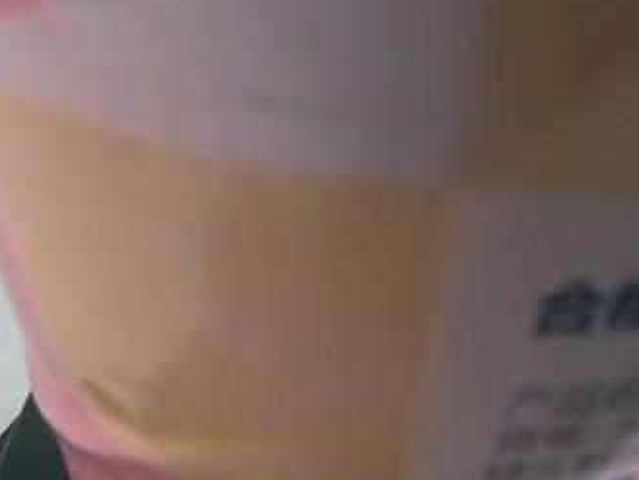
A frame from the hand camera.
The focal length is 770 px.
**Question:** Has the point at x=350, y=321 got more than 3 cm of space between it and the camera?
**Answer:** Yes.

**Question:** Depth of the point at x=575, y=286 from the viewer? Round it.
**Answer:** Approximately 4 cm.

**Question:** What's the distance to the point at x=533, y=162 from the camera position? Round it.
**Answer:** Approximately 4 cm.

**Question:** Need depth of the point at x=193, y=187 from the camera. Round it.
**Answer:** Approximately 4 cm.

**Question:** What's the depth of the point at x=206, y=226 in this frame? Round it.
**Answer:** Approximately 4 cm.

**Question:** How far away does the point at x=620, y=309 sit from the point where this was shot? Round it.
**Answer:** Approximately 5 cm.

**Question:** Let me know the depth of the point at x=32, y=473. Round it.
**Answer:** Approximately 6 cm.

